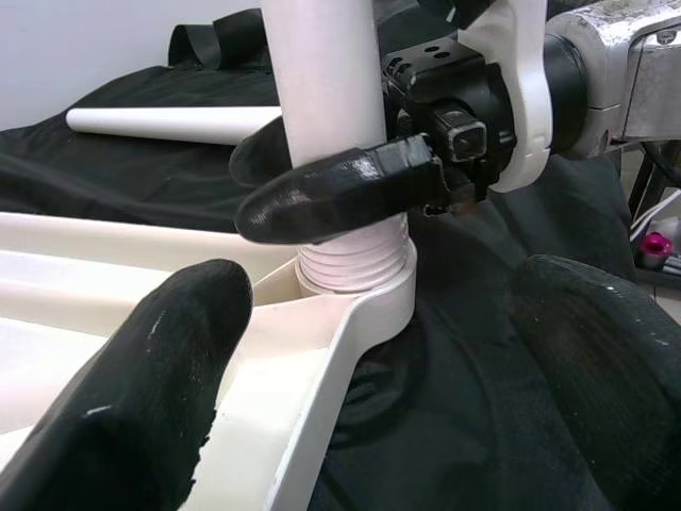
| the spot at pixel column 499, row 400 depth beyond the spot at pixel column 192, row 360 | 10.6 cm. |
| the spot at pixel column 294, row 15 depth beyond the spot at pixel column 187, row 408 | 7.1 cm. |
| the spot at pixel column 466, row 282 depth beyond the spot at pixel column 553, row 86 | 7.5 cm. |
